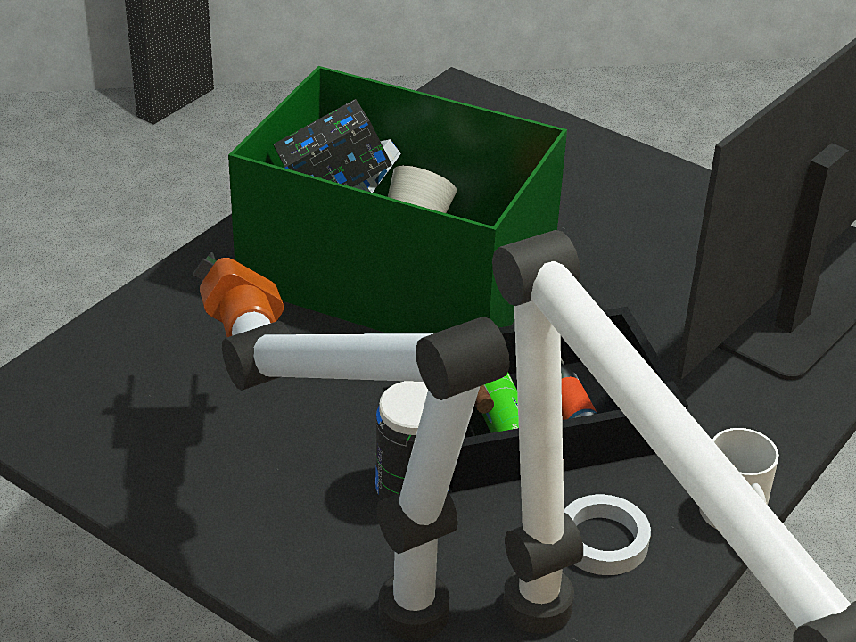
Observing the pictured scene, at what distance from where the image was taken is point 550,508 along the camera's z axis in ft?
5.423

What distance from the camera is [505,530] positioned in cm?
186.0

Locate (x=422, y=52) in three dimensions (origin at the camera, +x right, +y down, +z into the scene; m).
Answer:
(-0.015, -0.705, 4.123)

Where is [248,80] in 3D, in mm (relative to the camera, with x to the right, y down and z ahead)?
(-469, -628, 4106)

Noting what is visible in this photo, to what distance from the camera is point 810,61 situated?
14.036 feet

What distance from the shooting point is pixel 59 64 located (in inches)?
157.58

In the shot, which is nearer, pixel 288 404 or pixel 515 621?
pixel 515 621

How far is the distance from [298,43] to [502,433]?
237.5 centimetres

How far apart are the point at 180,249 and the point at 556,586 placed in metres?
0.840

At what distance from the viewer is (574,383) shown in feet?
6.559

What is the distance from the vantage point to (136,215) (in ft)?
11.921

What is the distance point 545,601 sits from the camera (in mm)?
1728

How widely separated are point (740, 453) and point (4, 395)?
0.930 metres

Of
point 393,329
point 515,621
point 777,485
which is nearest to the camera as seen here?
point 515,621

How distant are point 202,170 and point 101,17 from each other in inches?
20.00

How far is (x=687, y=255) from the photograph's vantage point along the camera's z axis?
229.7 cm

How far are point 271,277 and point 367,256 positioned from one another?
170mm

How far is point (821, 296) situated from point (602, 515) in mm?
550

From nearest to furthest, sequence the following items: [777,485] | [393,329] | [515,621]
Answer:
[515,621] < [777,485] < [393,329]

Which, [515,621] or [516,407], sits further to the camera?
[516,407]

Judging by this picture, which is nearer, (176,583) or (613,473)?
(176,583)

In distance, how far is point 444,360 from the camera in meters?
1.398

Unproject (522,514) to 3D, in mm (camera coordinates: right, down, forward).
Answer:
(101, 207, 1676)
